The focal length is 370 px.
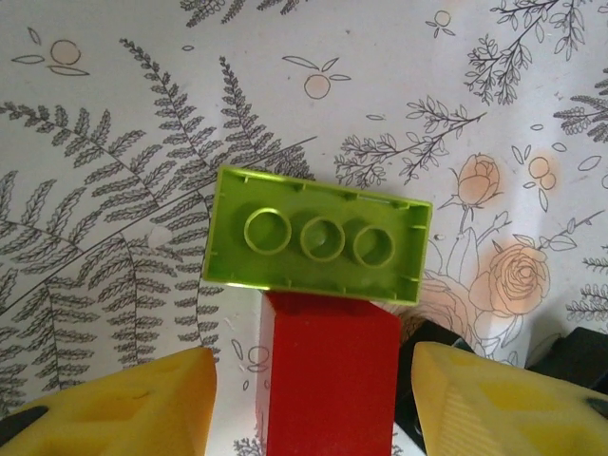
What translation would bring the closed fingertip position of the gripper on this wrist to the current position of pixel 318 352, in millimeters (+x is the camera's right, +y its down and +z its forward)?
(1, -5, -6)

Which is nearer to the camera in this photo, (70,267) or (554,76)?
(70,267)

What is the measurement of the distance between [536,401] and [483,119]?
97 millimetres

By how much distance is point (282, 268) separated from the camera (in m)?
0.105

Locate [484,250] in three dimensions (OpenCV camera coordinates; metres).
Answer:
(0.064, 0.008, 0.132)

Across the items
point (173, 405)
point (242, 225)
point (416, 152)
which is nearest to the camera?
point (173, 405)

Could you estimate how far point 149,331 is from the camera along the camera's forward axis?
109 mm

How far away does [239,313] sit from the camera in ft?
0.376

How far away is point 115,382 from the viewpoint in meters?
0.073

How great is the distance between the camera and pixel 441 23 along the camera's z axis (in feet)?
0.418

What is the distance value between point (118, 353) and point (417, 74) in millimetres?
130

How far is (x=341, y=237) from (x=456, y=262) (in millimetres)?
49

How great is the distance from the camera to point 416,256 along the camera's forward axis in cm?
11.3

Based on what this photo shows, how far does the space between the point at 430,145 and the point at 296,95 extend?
0.049 m

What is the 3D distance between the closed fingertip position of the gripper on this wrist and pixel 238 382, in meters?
0.034

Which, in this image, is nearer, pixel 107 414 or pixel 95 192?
pixel 107 414

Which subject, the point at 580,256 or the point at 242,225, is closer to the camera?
the point at 242,225

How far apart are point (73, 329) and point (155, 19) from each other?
0.307 ft

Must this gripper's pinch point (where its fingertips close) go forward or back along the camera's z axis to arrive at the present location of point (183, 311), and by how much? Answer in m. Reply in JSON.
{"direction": "forward", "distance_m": 0.018}

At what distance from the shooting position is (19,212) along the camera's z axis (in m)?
0.102

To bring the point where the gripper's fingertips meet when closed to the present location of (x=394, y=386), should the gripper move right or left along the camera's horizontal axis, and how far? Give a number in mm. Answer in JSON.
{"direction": "right", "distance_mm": 20}

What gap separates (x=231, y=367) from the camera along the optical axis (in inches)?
4.50

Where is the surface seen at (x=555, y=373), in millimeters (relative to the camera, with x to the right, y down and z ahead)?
(83, 49, 123)

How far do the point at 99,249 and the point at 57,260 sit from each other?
0.011 metres

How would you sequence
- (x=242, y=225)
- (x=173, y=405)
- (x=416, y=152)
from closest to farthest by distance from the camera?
1. (x=173, y=405)
2. (x=242, y=225)
3. (x=416, y=152)

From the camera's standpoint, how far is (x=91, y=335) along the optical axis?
0.348 feet

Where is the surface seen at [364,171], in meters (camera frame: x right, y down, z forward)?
(0.019, -0.019, 0.122)
